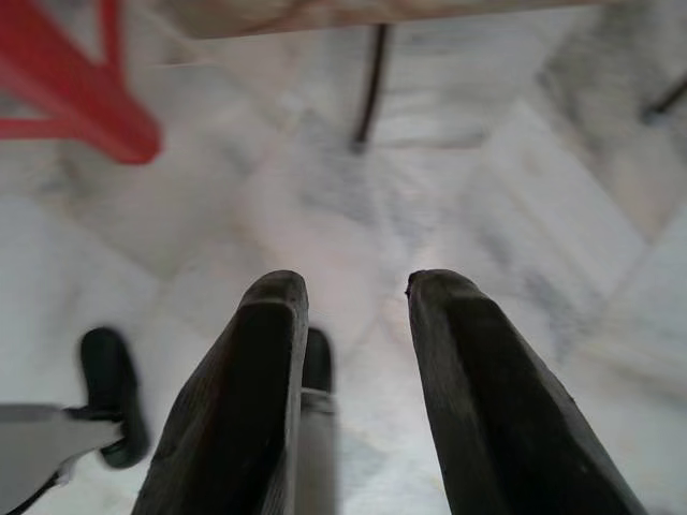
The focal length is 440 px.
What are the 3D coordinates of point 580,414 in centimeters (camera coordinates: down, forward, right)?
(2.2, 6.0, 3.3)

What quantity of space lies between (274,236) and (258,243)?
0.083 ft

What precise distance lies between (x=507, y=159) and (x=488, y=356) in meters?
0.657

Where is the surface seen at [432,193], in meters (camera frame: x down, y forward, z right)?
(-0.089, 0.653, 0.132)

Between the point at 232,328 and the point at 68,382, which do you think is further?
the point at 68,382

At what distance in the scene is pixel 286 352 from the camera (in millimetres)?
64

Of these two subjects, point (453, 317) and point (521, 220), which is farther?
point (521, 220)

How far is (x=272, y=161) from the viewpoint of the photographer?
0.642 metres

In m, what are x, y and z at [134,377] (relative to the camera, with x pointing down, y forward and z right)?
(0.179, 0.622, -0.301)

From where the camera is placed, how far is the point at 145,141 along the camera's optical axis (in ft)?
2.020

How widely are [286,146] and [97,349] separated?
15.47 inches

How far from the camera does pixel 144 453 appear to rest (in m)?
0.605

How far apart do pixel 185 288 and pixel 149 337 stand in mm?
87

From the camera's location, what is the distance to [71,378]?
2.033 feet

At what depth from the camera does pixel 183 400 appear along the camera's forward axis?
2.47 inches

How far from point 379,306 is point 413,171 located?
20.9cm

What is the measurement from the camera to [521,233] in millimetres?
657

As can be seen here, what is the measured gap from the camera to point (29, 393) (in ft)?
2.025

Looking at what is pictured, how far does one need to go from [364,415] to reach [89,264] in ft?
1.490

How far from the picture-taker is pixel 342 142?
0.647m

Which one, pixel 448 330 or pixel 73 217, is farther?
pixel 73 217
